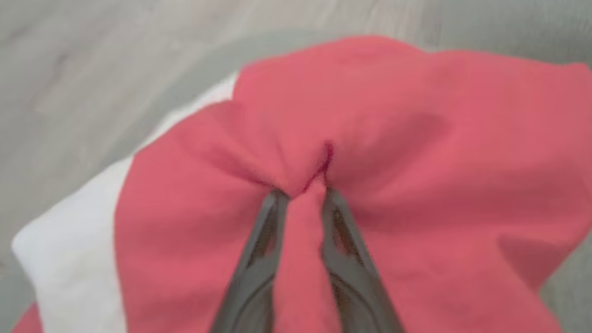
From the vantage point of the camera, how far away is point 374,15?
1.061m

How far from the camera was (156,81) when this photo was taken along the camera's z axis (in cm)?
87.0

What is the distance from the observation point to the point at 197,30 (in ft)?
3.285

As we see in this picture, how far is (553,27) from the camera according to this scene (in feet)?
1.344

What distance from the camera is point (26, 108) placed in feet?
2.668

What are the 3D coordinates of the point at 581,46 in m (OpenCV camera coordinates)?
(0.275, -0.116, 0.400)

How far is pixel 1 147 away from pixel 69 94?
0.159 meters

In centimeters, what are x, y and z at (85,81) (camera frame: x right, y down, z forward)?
(-42.7, -17.3, 86.6)

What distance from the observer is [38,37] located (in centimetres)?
97.4

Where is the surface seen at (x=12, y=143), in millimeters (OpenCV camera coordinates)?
(-501, -40, 752)

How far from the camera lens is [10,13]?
1.039 meters

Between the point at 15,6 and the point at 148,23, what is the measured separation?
36.0cm

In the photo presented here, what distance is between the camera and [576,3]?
0.407 m

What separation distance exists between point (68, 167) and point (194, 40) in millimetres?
411

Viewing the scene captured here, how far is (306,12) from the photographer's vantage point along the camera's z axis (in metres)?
1.059
